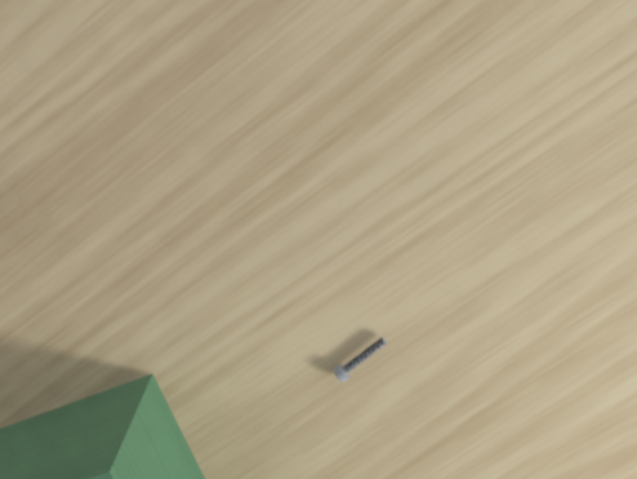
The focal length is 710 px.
what is distance of the bolt at (357, 360) to the camera
(in centimetres) Digits only. 23.7
What distance separates the spot at pixel (41, 347) from the camera in centimetres? Digits only. 23.8
Let me know the depth of the spot at pixel (463, 3). (in centimetres) Digits only. 20.7
Please give distance of the bolt at (357, 360) from the spot at pixel (544, 395). (in centimetres) Digits only. 6.6
Out of the spot at pixel (436, 27) and the spot at pixel (544, 395), which one is the farther away? spot at pixel (544, 395)
